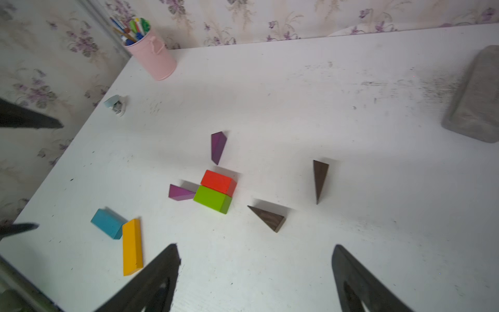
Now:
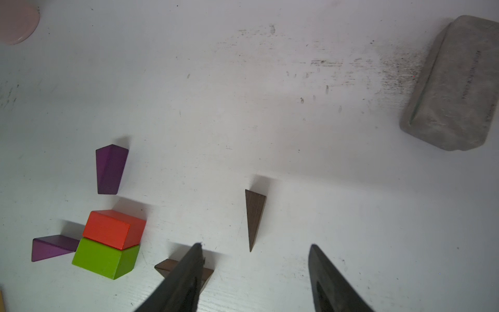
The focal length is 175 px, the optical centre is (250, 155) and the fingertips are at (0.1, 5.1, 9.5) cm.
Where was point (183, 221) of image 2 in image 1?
[263, 185]
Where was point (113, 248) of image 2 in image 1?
[220, 192]
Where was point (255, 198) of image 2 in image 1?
[321, 165]
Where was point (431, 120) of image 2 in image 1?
[466, 115]
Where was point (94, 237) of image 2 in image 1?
[208, 185]
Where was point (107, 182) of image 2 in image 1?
[216, 154]
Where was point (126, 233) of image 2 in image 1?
[229, 184]
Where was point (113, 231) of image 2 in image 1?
[220, 182]
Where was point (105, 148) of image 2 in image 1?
[216, 133]
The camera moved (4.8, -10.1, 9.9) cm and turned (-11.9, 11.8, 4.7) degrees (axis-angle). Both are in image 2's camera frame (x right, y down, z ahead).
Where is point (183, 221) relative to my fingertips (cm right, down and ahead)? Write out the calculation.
Match in image 1: (263, 185)
Lens distortion: small
Corrected for the turn = (263, 185) rotated by (11.9, -11.8, -4.7) degrees = (228, 149)
Shift in y = 149 - 221 = -72 px
Pixels from centre = 149 - 155 = -6 px
Depth = (focal length · move down - pixels from centre · move ahead) / shift = (175 · (-10.1) - (-6) · 9.9) / (-72) = (-1767.5 - (-59.4)) / (-72) = -1708.1 / (-72) = 23.7 cm
Right of the camera ≈ -9.2 cm
Down from the camera ≈ 8.5 cm
From the fingertips = (right, down, depth) - fingertips = (-9.2, 8.5, 23.7) - (0.1, 5.1, 9.5) = (-9.3, 3.4, 14.2) cm
Would the fingertips close on that exact spot? no
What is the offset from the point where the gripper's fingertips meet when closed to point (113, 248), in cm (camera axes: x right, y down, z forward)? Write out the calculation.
Match in image 1: (220, 192)
Lens distortion: small
Corrected for the turn = (220, 192) rotated by (11.9, -11.8, -4.7) degrees = (184, 160)
Shift in y = 160 - 248 = -88 px
Pixels from centre = 160 - 155 = 5 px
Depth = (focal length · move down - pixels from centre · move ahead) / shift = (175 · (-10.1) - 5 · 9.9) / (-88) = (-1767.5 - 49.5) / (-88) = -1817 / (-88) = 20.6 cm
Right of the camera ≈ -16.2 cm
Down from the camera ≈ 10.3 cm
From the fingertips = (right, down, depth) - fingertips = (-16.2, 10.3, 20.6) - (0.1, 5.1, 9.5) = (-16.3, 5.2, 11.1) cm
Would the fingertips close on that exact spot? no
